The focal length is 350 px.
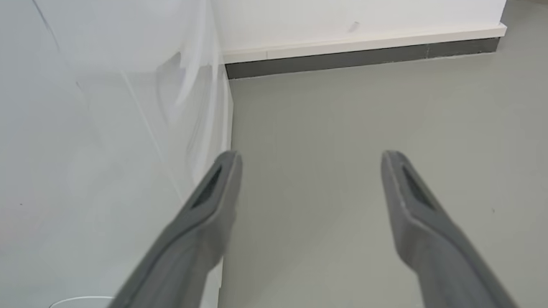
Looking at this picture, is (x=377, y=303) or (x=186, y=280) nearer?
(x=186, y=280)

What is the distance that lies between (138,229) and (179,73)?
18.5 centimetres

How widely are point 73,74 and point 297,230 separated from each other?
43.2 centimetres

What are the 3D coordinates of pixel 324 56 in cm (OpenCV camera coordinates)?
(12.4, -23.8, 84.7)

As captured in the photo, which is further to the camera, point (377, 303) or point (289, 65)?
point (289, 65)

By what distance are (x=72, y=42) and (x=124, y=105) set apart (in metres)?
0.07

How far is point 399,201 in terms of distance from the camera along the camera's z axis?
0.09m

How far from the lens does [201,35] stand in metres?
0.56

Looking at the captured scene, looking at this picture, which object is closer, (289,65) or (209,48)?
(209,48)

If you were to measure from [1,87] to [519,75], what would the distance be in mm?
936

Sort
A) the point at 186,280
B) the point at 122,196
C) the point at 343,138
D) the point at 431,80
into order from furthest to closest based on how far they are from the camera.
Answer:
the point at 431,80 > the point at 343,138 > the point at 122,196 > the point at 186,280

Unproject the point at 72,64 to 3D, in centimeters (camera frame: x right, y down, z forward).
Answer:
(-10.8, -4.8, 19.7)

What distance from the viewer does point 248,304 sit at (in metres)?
0.50

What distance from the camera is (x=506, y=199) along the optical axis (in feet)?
1.81

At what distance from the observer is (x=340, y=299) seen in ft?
1.59

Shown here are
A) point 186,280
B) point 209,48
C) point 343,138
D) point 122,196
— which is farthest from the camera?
point 343,138

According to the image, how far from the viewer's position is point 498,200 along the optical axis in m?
0.55

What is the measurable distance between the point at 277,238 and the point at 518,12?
1.00 meters

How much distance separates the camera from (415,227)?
0.271 feet

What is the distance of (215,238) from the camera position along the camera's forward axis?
3.41 inches

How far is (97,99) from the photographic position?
0.724 feet

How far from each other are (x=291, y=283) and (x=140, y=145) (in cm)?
32.7

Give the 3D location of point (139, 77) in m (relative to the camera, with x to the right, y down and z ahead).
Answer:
(-0.107, -0.062, 0.290)
